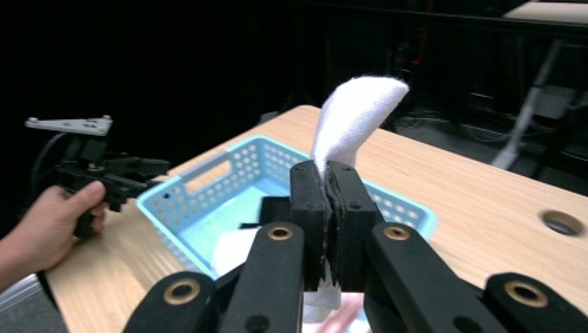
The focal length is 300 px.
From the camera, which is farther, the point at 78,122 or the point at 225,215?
the point at 225,215

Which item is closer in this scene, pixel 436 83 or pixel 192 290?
pixel 192 290

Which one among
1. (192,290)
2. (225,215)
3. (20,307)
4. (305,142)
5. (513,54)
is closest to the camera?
(192,290)

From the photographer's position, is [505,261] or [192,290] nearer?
[192,290]

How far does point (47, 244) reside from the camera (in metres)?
0.351

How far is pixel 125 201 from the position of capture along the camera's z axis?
371 mm

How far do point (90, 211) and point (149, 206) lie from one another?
0.093 m

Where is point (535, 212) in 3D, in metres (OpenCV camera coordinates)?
(0.346, 0.067, 0.427)

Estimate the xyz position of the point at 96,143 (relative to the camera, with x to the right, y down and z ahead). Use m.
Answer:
(-0.240, -0.027, 0.365)

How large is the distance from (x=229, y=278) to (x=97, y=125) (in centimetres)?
38.1

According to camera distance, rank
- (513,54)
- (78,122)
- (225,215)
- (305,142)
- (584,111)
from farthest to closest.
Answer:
(513,54) > (584,111) > (305,142) > (225,215) > (78,122)

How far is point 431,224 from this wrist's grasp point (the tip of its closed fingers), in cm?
24.6

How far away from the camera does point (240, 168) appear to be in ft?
1.553

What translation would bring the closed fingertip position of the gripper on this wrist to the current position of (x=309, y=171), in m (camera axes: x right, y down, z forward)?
(-0.003, -0.005, -0.002)

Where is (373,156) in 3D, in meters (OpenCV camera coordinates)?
(0.150, -0.019, 0.564)

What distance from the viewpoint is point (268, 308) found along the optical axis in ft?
0.163

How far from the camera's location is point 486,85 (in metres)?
1.777

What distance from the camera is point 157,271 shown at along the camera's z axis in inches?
14.94

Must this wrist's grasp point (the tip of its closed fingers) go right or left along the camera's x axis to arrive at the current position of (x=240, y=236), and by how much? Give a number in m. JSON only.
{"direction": "left", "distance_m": 0.076}

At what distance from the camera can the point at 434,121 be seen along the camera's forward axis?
6.292ft

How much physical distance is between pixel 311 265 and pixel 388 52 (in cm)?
177.5

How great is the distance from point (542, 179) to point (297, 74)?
4.215 feet

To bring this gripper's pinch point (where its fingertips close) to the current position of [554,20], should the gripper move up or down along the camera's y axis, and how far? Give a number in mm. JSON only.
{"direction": "up", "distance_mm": 475}

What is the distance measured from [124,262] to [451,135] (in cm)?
183.2

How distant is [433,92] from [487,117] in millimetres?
371

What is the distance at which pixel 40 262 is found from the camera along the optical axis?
357mm

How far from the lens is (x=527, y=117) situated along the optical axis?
139.8 centimetres
